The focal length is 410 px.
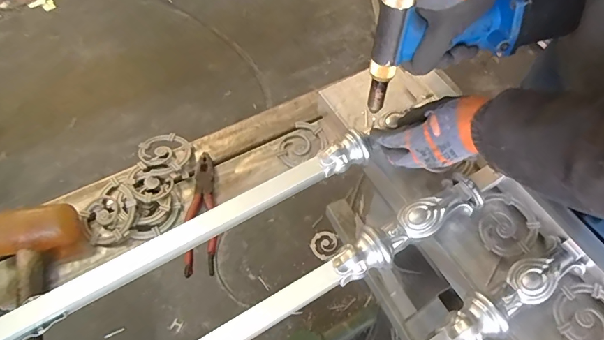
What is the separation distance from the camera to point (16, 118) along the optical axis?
1446 millimetres

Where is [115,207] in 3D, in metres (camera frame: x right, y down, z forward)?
(-0.270, 0.055, 0.619)

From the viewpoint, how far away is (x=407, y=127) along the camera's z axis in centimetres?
50.0

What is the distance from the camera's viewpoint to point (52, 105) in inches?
57.97

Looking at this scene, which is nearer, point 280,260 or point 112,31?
point 280,260

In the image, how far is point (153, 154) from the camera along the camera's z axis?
2.217ft

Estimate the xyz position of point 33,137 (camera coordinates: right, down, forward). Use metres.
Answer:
(-0.868, -0.103, 1.409)

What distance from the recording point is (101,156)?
1383 millimetres

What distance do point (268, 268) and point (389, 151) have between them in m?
0.76

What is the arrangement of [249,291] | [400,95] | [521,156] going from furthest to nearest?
[249,291] → [400,95] → [521,156]

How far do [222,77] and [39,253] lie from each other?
106.4 cm

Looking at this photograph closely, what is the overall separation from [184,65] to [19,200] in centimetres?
68.8

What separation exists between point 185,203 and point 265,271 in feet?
2.02

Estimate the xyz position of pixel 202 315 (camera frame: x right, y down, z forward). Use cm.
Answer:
(-26.7, 39.6, 112.8)

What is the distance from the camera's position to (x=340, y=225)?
926mm

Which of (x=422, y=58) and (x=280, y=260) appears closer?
(x=422, y=58)

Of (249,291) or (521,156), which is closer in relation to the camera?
(521,156)

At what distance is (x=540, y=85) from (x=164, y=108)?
3.986 feet

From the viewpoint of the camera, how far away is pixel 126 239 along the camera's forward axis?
23.76 inches

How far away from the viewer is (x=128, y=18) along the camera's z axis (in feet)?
5.59

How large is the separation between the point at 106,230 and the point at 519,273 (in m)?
0.55

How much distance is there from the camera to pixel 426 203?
51.6 centimetres

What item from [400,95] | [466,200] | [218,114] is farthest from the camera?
[218,114]
